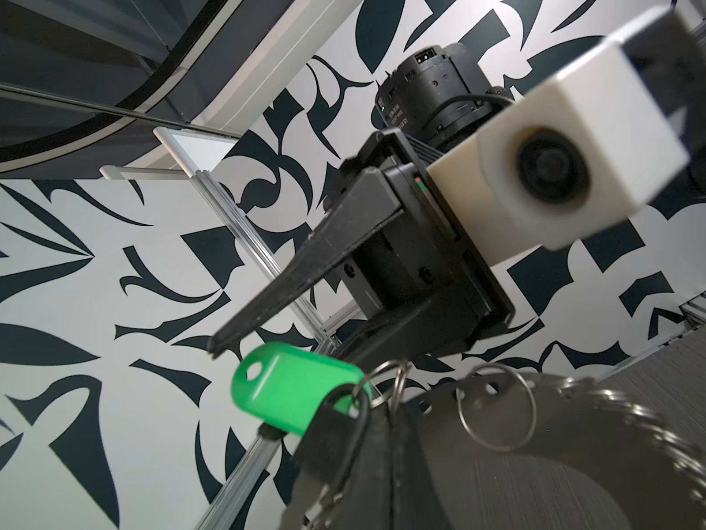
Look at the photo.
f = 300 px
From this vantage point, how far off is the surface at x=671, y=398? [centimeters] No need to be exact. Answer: 48cm
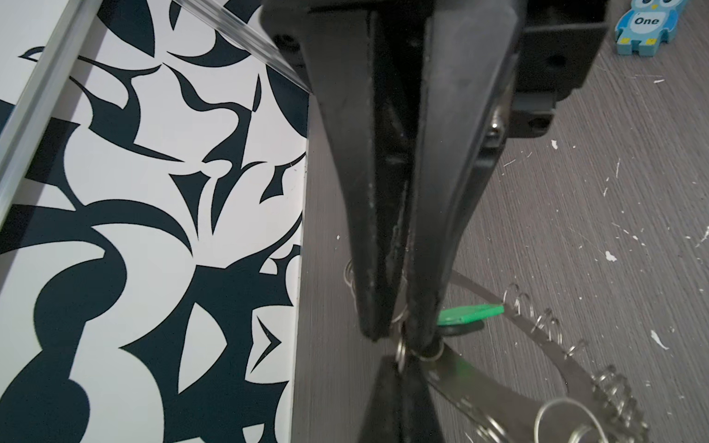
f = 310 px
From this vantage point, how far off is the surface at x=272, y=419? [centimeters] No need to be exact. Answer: 59cm
